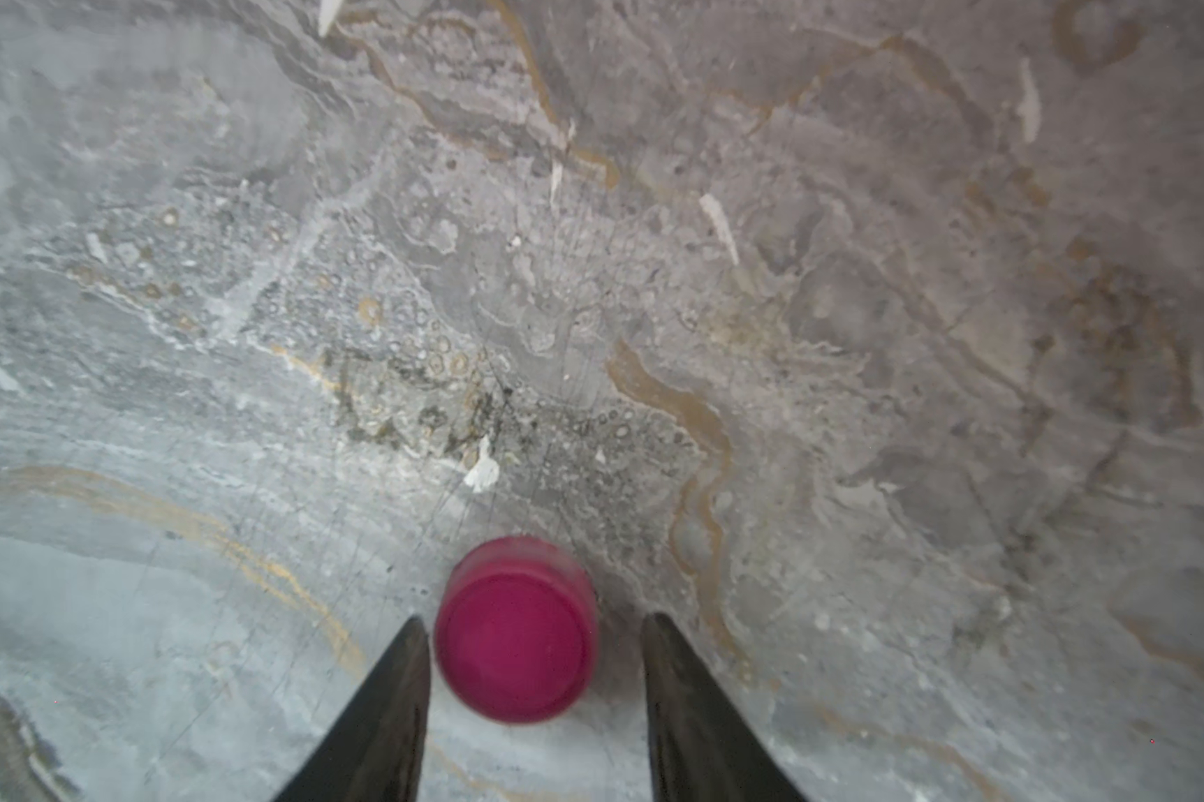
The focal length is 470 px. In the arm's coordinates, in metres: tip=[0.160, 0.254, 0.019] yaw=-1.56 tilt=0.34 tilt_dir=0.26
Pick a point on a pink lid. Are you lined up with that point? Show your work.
Pink lid: at (515, 635)
Going straight down, the gripper lands at: (544, 644)
Error right in the picture ≈ -0.004 m
Error up in the picture ≈ 0.010 m
Picture right, in the arm's axes = (cos(yaw), sin(yaw)) = (cos(-1.56), sin(-1.56)) = (0.011, -1.000)
Picture up, in the arm's axes = (-sin(yaw), cos(yaw)) = (1.000, 0.011)
Move = error right × picture right + error up × picture up = -0.004 × (0.011, -1.000) + 0.010 × (1.000, 0.011) = (0.010, 0.004) m
New position = tip + move = (0.160, 0.254) + (0.010, 0.004) = (0.170, 0.258) m
Length of the move = √(0.010² + 0.004²) = 0.011 m
Lined up (within 0.02 m)? 0.011 < 0.02, so yes
